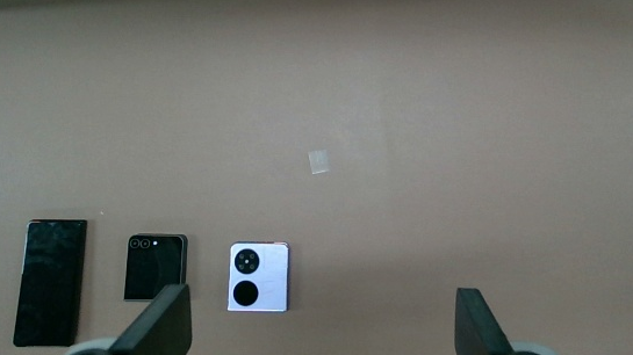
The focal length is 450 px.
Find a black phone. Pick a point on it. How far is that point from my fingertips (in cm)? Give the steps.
Where the fingertips would meet: at (324, 298), depth ≈ 16.4 cm
Black phone: at (49, 305), depth ≈ 57.0 cm
Ahead = object depth - fingertip depth = 57.0 - 16.4 = 40.6 cm
Right of the fingertips ≈ -37.8 cm
Down from the fingertips ≈ 16.5 cm
Straight-line distance = √(ahead² + right² + down²) = √(40.6² + (-37.8)² + 16.5²) = 57.9 cm
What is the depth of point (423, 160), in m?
0.608
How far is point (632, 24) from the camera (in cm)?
63.8
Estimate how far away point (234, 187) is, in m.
0.601
